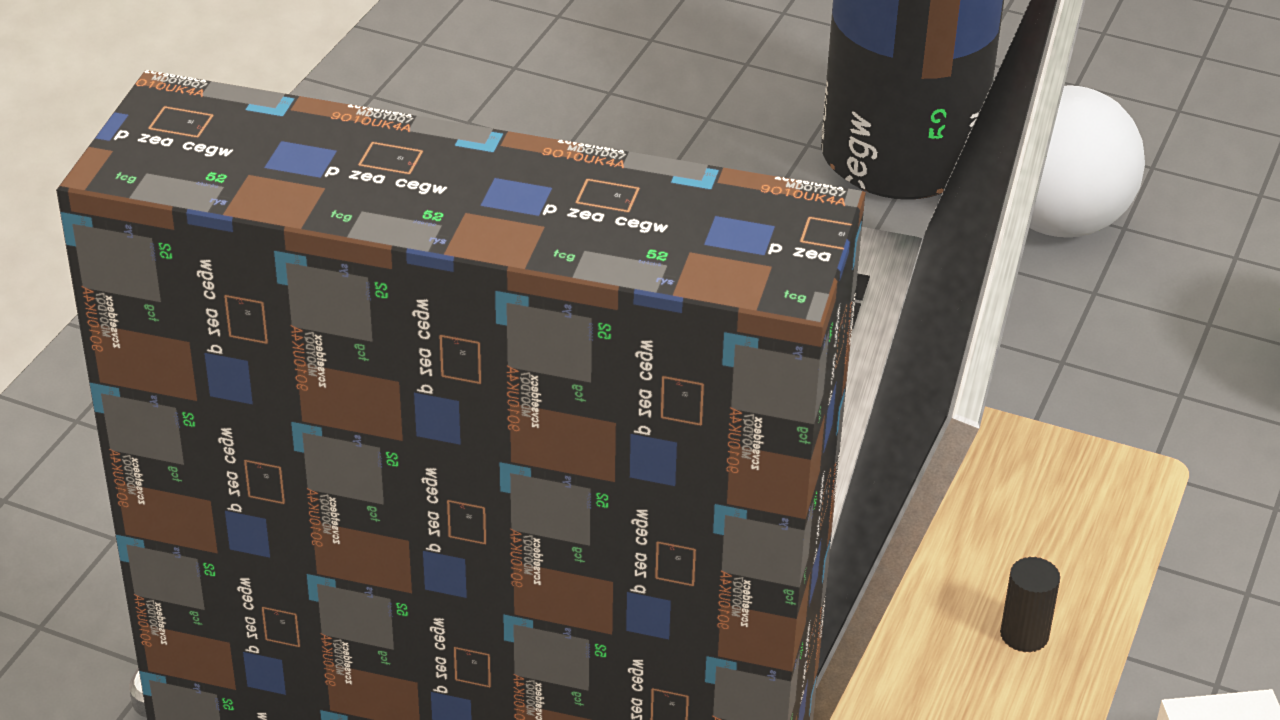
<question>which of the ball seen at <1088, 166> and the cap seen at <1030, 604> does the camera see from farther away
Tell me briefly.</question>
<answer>Farther: the ball</answer>
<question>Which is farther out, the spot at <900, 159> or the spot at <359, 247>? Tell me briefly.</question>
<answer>That would be the spot at <900, 159>.</answer>
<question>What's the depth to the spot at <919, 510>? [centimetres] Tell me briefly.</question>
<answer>68.1 cm from the camera.</answer>
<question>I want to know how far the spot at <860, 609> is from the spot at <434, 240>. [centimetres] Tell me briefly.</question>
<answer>That's roughly 20.2 cm.</answer>
